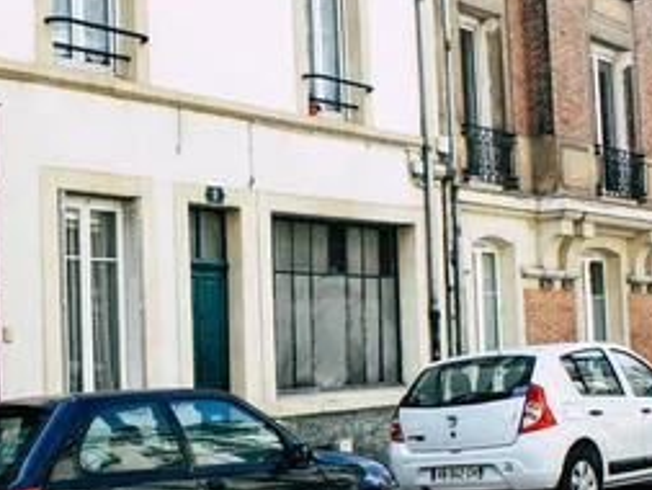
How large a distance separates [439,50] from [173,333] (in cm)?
673

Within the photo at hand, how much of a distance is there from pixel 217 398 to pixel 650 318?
16107 mm

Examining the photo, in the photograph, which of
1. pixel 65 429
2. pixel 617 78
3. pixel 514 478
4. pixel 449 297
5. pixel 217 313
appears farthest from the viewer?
pixel 617 78

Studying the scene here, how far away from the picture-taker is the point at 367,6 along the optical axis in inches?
671

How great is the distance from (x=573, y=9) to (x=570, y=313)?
473 cm

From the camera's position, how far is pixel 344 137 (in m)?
16.4

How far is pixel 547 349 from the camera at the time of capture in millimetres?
12178

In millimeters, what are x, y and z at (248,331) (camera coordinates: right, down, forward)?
(-868, 967, 14606)

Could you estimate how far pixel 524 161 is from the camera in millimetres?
20043

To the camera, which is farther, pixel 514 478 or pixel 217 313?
pixel 217 313

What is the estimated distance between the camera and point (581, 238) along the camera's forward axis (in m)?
20.7

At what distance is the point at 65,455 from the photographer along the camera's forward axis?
728cm

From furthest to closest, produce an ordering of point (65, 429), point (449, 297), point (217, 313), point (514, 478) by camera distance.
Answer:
point (449, 297)
point (217, 313)
point (514, 478)
point (65, 429)

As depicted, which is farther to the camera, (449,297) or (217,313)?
(449,297)

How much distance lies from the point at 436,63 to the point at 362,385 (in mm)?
4591

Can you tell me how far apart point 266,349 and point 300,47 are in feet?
12.1

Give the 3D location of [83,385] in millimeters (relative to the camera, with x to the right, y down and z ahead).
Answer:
(-2390, 1389, 12721)

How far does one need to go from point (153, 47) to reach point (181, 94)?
594mm

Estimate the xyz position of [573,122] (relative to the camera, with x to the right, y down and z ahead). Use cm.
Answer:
(376, -187, 2064)

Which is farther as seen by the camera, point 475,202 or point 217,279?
point 475,202

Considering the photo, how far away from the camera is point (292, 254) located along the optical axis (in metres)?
15.9

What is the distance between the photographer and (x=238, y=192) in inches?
574

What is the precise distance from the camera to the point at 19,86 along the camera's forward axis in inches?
472
